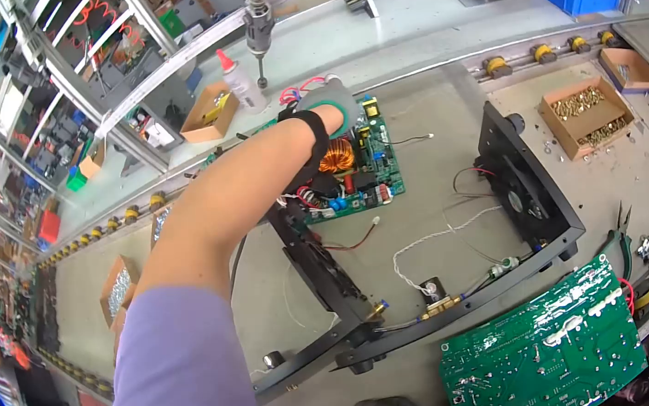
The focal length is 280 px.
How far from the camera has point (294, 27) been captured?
755 mm

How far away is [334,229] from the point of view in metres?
0.43

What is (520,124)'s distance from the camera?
26.1cm

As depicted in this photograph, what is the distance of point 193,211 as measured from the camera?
0.633 ft

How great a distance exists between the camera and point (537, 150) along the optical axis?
42.4 centimetres

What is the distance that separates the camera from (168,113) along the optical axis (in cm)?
63.7

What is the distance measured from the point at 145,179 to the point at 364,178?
65.3cm

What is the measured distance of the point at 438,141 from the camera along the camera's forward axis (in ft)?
1.38

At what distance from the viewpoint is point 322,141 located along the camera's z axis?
310mm

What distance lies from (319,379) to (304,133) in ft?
1.06

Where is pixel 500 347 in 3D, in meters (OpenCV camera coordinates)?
(0.180, 0.164, 0.231)

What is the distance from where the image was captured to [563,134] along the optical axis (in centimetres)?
36.6

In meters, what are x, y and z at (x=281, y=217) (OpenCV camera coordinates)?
(-0.051, 0.018, 0.331)

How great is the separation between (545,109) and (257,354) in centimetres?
69.0

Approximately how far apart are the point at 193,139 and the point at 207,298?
0.59 m

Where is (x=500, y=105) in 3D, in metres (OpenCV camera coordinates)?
(0.371, -0.201, 0.486)
